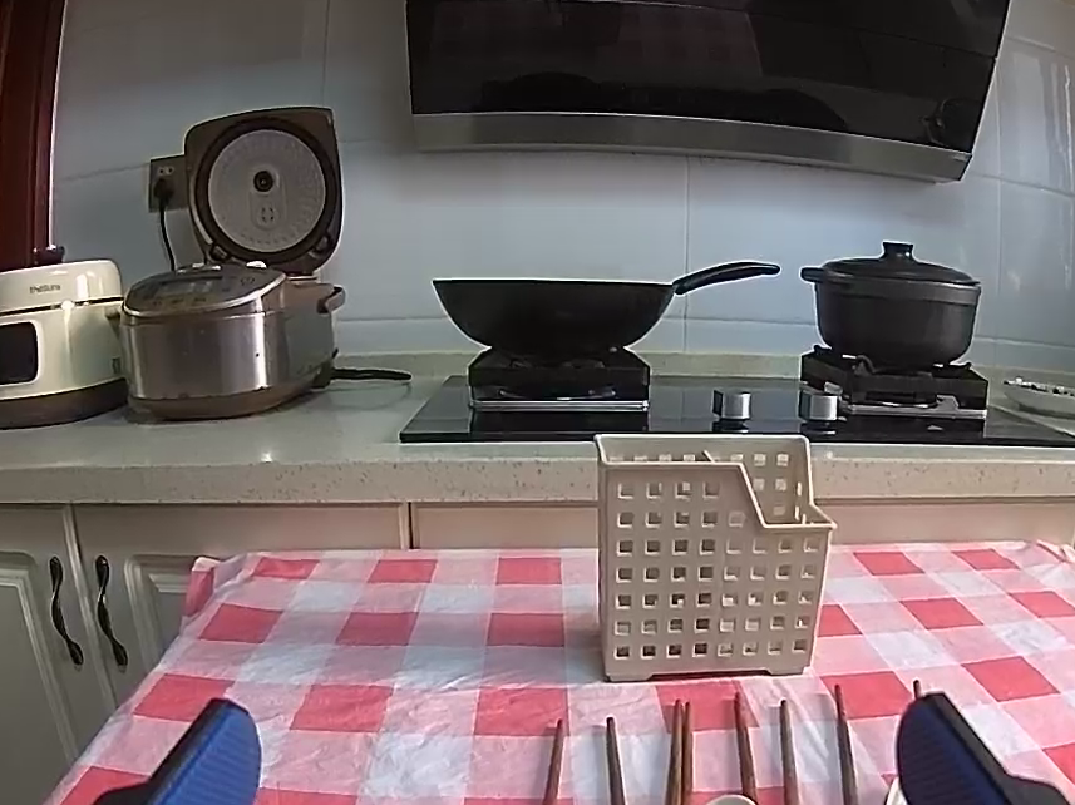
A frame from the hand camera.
Question: Based on the image, is the white basket located at (710, 532) less than 0.08 metres across? (yes/no)
Answer: No.

Question: If the black pot located at (898, 311) were picked up and set down at the white basket located at (710, 532), which way would it have moved across the image: left or right?
Answer: left

Question: The wok is where the white basket located at (710, 532) needs to go. Does it have to move closer to the camera or farther from the camera?
Answer: farther

Question: Please say whether the wok appears left or right of the white basket located at (710, 532) in the photo.
Answer: left

Question: In the image, to move the black pot located at (898, 311) to the white basket located at (710, 532), is the direction down or up?
Answer: down

